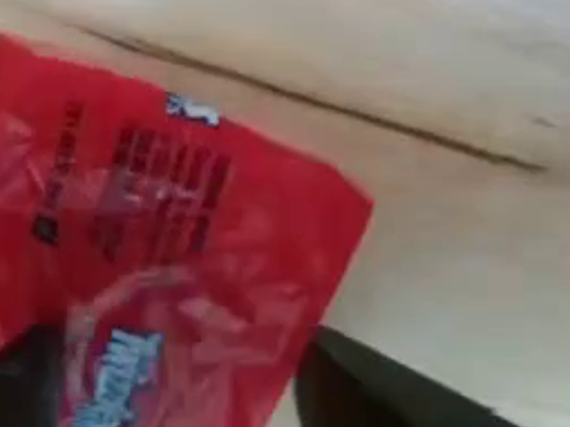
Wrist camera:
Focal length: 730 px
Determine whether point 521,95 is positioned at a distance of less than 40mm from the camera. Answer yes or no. no
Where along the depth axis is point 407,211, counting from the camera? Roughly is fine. Somewhere near 95mm.
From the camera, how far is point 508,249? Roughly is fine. I'd estimate 98mm.
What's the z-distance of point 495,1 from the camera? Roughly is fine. Roughly 84mm from the viewpoint.
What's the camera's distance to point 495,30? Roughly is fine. 86mm, roughly.
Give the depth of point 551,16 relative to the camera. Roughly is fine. That's 86mm.
